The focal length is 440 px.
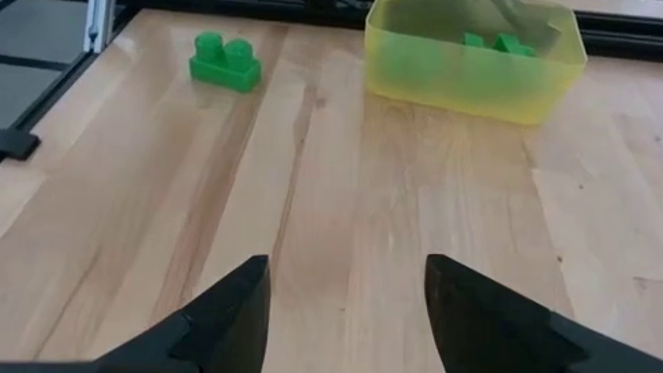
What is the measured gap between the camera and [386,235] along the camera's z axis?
30.5 cm

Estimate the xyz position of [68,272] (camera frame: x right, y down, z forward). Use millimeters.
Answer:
(-164, 54, 264)

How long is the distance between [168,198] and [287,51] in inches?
9.14

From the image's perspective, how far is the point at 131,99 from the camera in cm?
39.7

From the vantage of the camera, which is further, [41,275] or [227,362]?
[41,275]

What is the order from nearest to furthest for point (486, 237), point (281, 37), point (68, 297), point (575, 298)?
1. point (68, 297)
2. point (575, 298)
3. point (486, 237)
4. point (281, 37)

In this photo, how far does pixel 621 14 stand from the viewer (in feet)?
1.803

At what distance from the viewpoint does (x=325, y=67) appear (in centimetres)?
45.5

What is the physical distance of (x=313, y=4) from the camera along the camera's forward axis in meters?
0.509

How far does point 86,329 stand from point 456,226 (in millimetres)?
245

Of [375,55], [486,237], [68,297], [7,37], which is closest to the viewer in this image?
[68,297]

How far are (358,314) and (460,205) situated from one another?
121mm

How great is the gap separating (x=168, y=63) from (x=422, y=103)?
0.257 meters

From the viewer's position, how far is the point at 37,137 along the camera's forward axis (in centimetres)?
34.4

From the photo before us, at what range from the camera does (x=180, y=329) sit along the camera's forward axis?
0.216 feet

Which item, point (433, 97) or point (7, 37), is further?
point (7, 37)

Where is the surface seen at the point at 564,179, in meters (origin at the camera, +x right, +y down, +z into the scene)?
(0.183, -0.005, 0.360)

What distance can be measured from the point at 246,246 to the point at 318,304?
63mm

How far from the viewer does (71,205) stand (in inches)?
11.90

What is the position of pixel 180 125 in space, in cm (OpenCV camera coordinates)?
(-13.0, -5.3, 37.4)

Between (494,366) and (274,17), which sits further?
(274,17)

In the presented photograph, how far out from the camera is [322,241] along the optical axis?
0.298m

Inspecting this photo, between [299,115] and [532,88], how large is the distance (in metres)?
0.198
